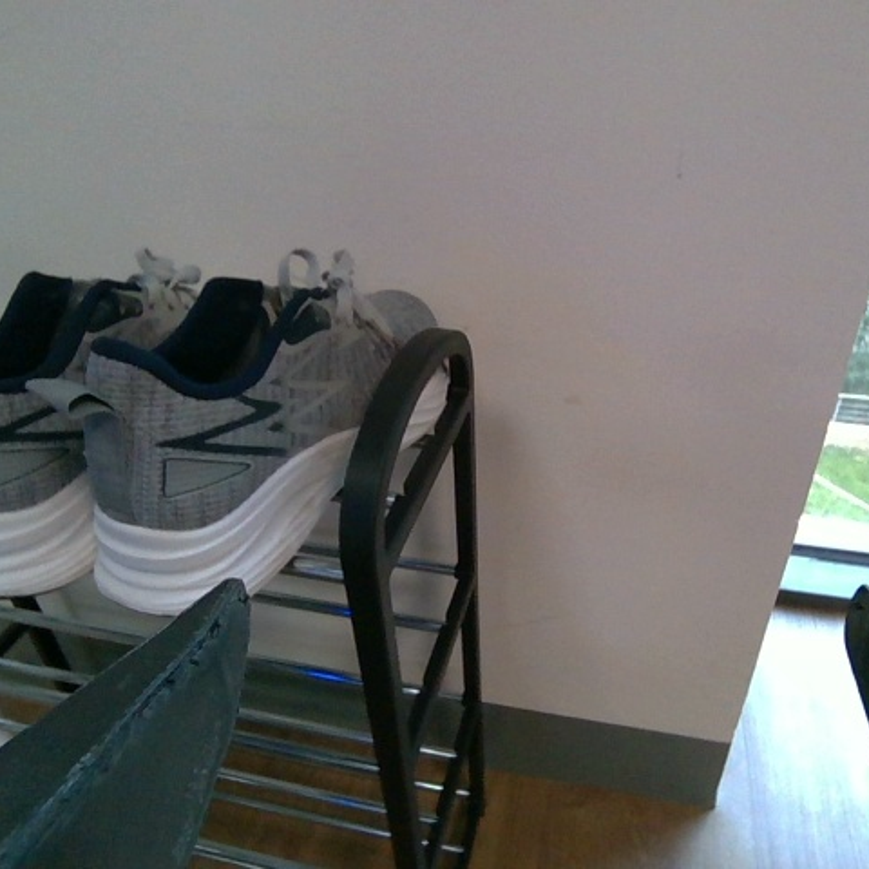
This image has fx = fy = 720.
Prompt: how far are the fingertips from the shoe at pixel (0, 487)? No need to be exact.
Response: 28 cm.

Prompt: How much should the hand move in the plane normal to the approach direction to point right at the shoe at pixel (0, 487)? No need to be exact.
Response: Left 21 cm and down 9 cm.

